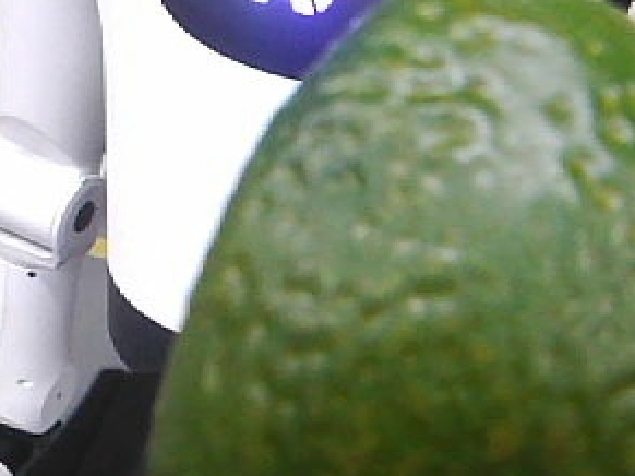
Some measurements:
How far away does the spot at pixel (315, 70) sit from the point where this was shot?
9.8 cm
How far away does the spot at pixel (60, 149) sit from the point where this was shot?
81.8 cm
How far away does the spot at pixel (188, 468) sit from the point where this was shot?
8.9 cm
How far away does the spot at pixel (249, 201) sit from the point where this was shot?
9.2 cm
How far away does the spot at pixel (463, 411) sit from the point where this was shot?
7.9 cm
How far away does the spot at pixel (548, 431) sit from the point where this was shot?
7.9 cm
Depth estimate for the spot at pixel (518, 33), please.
8.9 cm
